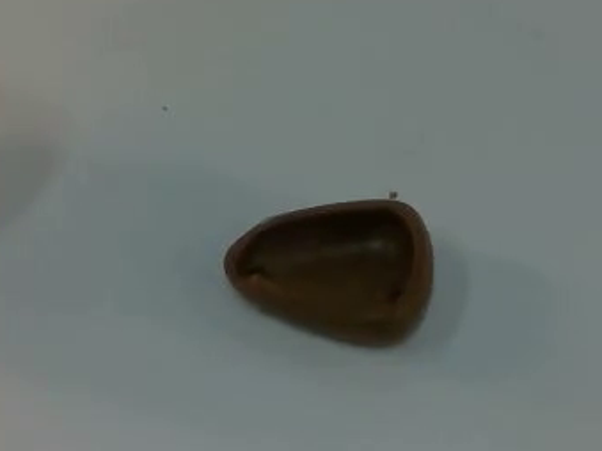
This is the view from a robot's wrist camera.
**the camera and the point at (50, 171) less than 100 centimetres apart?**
Yep

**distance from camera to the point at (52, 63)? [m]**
0.633 metres

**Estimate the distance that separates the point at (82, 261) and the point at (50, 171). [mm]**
70 millimetres

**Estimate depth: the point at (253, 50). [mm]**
631 millimetres

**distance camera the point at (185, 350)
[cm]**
48.0 centimetres

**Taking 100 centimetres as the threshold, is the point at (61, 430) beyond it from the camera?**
Nope

